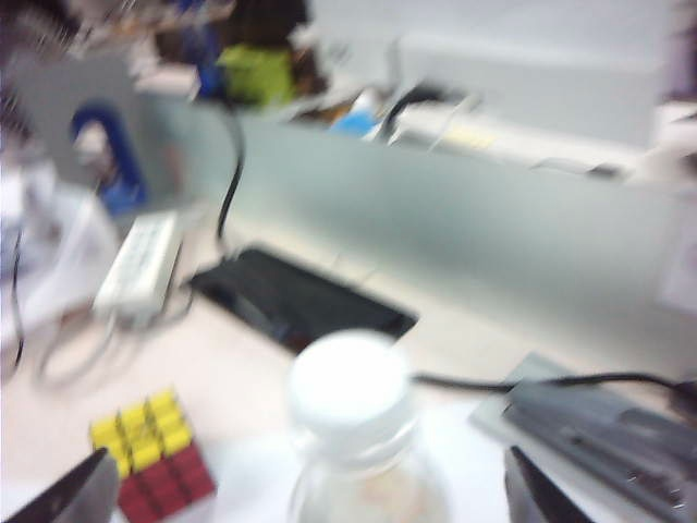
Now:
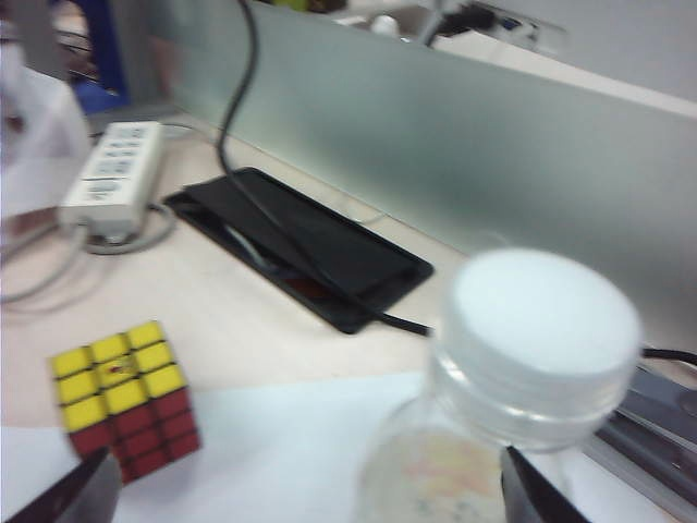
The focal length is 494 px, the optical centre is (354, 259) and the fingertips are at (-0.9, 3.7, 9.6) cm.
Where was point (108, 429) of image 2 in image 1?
[136, 484]
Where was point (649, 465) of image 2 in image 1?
[607, 477]
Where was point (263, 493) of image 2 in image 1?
out of view
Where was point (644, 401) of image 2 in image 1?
[589, 423]
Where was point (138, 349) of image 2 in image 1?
[157, 415]
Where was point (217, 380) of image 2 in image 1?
[228, 435]
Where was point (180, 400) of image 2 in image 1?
[191, 454]
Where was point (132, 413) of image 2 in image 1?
[154, 469]
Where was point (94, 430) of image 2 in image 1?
[125, 485]
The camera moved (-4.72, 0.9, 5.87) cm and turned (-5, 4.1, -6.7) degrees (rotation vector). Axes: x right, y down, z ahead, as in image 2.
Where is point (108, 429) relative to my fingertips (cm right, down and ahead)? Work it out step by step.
In image 1: (136, 484)
Lens distortion: small
With the camera's turn undone = (136, 484) rotated by (5, -4.1, 6.7) degrees = (78, 412)
Disparity in x = 78 - 108 = -30 px
Pixels from centre = 78 - 354 = -276 px
Depth = (focal length * move right - pixels from centre * move ahead) / disparity = (494 * (-4.72) - (-276) * 5.87) / (-30) = (-2331.68 - (-1620.12)) / (-30) = -711.56 / (-30) = 23.7 cm
Right of the camera = (x - centre x) * depth / focal length = (108 - 354) * 23.7 / 494 = -11.8 cm
Down from the camera = (y - centre y) * depth / focal length = (429 - 259) * 23.7 / 494 = 8.2 cm
From the fingertips = (right, down, depth) - fingertips = (-11.8, 8.2, 23.7) - (-0.9, 3.7, 9.6) = (-10.9, 4.5, 14.1) cm
Would the fingertips close on that exact spot? no
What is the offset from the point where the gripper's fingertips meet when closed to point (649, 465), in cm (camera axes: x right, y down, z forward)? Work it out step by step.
In image 1: (607, 477)
Lens distortion: small
With the camera's turn undone = (607, 477) rotated by (5, -4.1, 6.7) degrees = (533, 445)
Disparity in x = 533 - 649 = -116 px
Pixels from centre = 533 - 354 = 179 px
Depth = (focal length * move right - pixels from centre * move ahead) / disparity = (494 * (-4.72) - 179 * 5.87) / (-116) = (-2331.68 - 1050.73) / (-116) = -3382.41 / (-116) = 29.2 cm
Right of the camera = (x - centre x) * depth / focal length = (649 - 354) * 29.2 / 494 = 17.4 cm
Down from the camera = (y - centre y) * depth / focal length = (465 - 259) * 29.2 / 494 = 12.2 cm
From the fingertips = (right, down, depth) - fingertips = (17.4, 12.2, 29.2) - (-0.9, 3.7, 9.6) = (18.3, 8.5, 19.6) cm
Would the fingertips close on that exact spot? no
